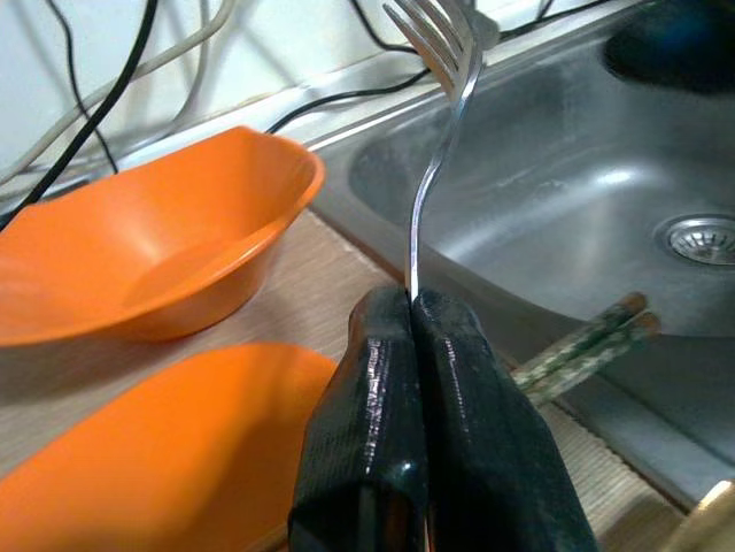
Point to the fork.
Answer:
(462, 90)

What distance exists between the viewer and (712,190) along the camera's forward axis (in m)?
0.55

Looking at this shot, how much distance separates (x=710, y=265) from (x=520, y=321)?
401 millimetres

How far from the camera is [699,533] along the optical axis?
0.389 feet

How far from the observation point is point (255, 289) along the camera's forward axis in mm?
260

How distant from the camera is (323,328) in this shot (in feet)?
0.75

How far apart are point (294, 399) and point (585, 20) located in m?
0.61

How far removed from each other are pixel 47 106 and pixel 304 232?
0.25 m

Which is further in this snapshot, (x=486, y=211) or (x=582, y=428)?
(x=486, y=211)

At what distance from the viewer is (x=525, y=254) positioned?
20.91 inches

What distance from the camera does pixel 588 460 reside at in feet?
0.48

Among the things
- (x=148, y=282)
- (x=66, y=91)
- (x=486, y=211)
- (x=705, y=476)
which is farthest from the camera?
(x=486, y=211)

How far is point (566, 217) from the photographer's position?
0.57 m

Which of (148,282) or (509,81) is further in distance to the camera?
(509,81)

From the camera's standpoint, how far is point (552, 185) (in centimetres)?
58.5

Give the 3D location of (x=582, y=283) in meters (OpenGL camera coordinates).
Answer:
(0.220, -0.007, -0.491)

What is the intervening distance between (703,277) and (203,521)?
50.9 centimetres

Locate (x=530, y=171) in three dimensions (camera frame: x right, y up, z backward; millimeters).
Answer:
(187, 126, -560)
